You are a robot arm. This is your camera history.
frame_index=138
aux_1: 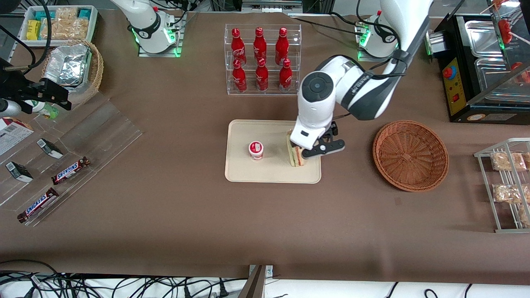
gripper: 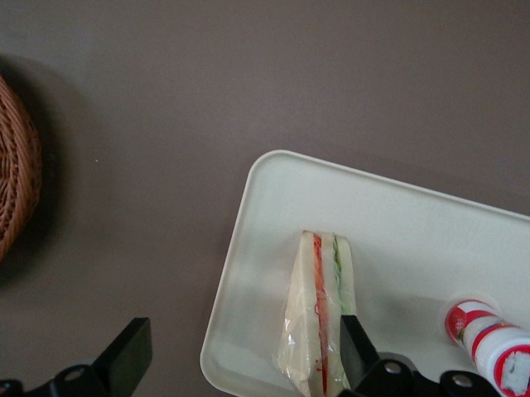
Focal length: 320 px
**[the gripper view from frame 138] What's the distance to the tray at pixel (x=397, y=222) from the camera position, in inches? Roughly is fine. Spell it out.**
thirteen inches

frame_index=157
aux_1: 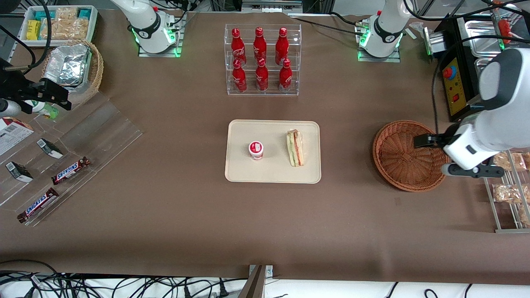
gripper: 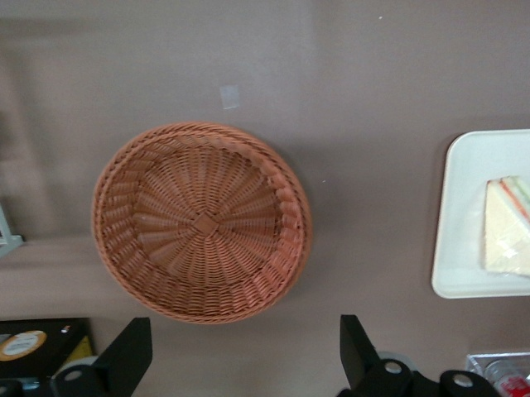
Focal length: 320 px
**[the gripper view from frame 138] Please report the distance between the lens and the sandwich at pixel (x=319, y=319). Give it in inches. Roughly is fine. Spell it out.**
ten inches

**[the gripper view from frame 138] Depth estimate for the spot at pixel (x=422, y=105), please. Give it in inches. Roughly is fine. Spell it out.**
twelve inches

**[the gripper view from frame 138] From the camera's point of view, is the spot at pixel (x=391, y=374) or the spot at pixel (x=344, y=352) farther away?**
the spot at pixel (x=344, y=352)

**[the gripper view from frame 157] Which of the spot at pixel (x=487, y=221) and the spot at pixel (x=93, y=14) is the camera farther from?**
the spot at pixel (x=487, y=221)

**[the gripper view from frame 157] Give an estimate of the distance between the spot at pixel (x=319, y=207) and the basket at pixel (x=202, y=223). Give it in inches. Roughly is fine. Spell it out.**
seven inches

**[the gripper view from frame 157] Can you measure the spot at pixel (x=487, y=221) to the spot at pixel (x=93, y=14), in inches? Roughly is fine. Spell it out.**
twenty-four inches

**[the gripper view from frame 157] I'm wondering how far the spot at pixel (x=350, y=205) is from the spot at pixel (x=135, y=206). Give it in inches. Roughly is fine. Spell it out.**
twelve inches

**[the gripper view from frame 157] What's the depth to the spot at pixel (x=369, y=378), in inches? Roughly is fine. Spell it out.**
four inches

